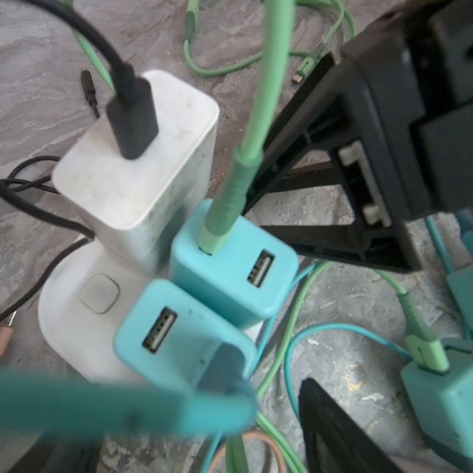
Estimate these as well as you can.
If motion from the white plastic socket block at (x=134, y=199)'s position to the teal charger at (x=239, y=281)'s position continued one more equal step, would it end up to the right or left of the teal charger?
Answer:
right
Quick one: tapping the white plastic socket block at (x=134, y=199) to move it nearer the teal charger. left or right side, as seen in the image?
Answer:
left
